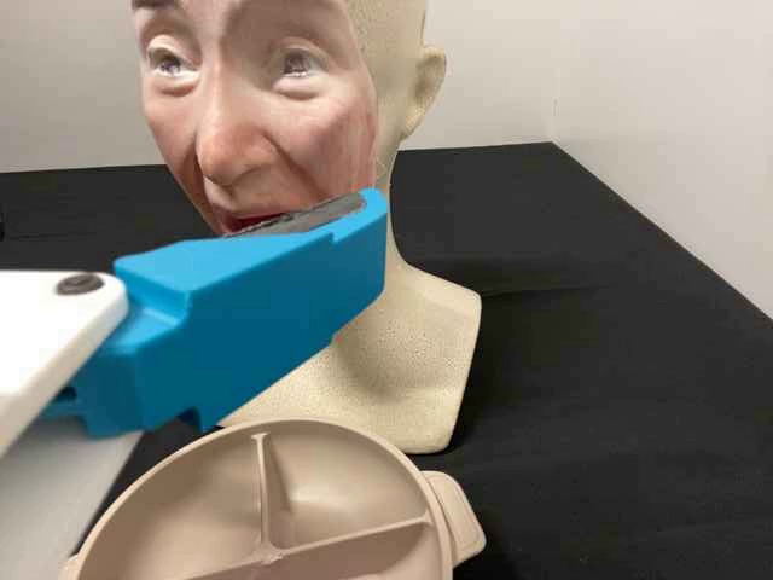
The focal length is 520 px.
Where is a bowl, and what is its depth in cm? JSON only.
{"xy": [349, 483], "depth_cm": 31.9}
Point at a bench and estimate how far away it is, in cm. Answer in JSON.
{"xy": [580, 338], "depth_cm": 45.8}
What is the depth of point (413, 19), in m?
0.27
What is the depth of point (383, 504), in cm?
30.4
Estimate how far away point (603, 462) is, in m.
0.34
